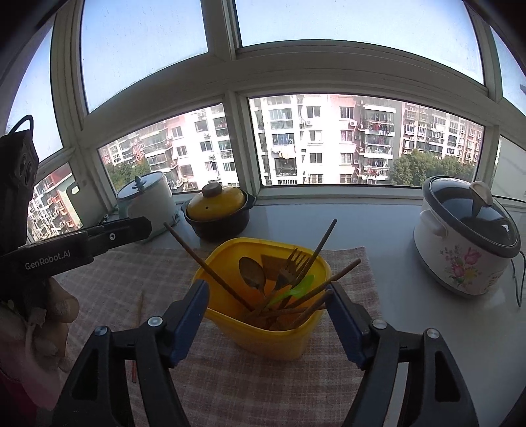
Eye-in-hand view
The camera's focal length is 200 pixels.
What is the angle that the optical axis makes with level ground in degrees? 33 deg.
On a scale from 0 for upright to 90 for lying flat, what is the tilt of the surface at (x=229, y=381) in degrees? 89 deg.
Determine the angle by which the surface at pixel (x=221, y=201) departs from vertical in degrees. 65 deg.
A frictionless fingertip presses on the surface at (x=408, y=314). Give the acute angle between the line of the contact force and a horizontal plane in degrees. 90 deg.
